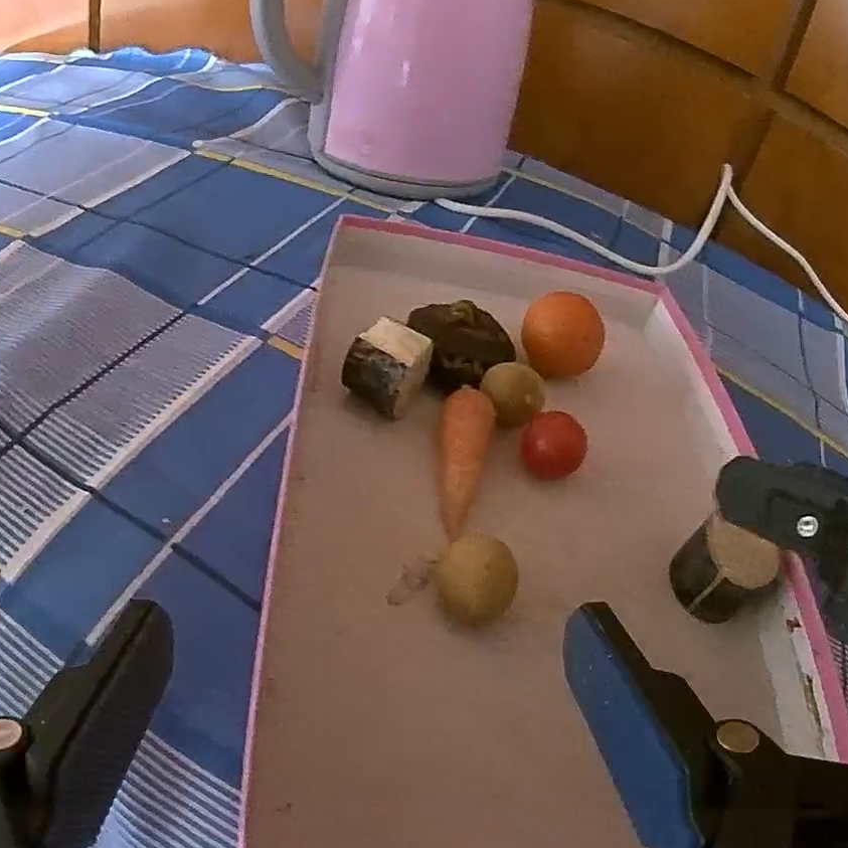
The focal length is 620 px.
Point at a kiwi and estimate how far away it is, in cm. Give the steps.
Position in the image: (474, 575)
Opposite edges: (476, 533), (476, 626)
Size in the image = 626 − 533 = 93 px
True size ≈ 2.8 cm
Depth = focal length × true size / size in the image = 620 × 2.8 / 93 = 18.7 cm
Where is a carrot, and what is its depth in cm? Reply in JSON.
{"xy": [469, 412], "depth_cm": 22.2}
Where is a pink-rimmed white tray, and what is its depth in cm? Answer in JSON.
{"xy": [430, 798], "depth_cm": 14.5}
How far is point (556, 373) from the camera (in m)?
0.269
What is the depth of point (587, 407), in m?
0.266
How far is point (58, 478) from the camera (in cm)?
19.6
